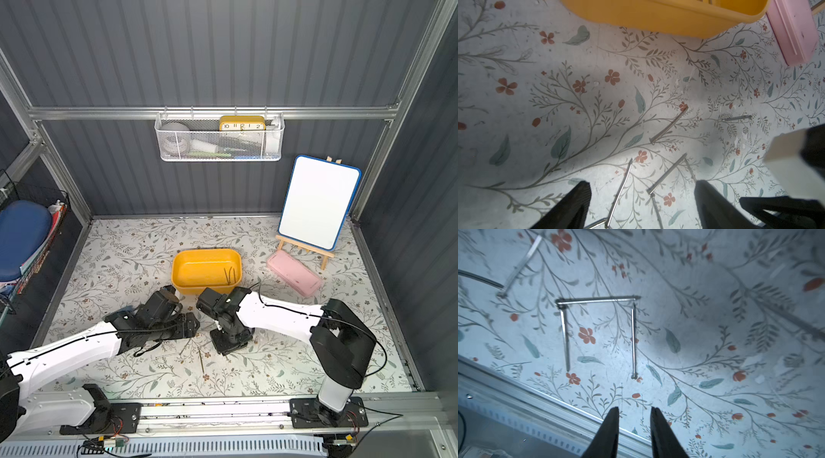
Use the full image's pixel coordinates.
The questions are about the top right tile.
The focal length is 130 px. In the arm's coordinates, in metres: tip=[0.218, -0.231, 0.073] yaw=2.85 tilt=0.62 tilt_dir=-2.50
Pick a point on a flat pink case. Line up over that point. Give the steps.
Flat pink case: at (792, 29)
Going straight down, the gripper lands at: (621, 161)
Gap right in the image ≈ 0.323 m
Gap up in the image ≈ 0.203 m
Image right, in the arm's axes = (cos(yaw), sin(yaw)) = (cos(2.85), sin(2.85)) = (-0.958, 0.287)
Image up, in the arm's axes = (-sin(yaw), cos(yaw)) = (-0.287, -0.958)
Move = gap right × image right + gap up × image up = 0.323 × (-0.958, 0.287) + 0.203 × (-0.287, -0.958) = (-0.368, -0.102) m
Goal = tip + move = (0.218, -0.231) + (-0.368, -0.102) = (-0.150, -0.333) m
Distance to move = √((-0.368)² + (-0.102)²) = 0.382 m
Already lined up (within 0.02 m)? 0.382 ≥ 0.02, so no
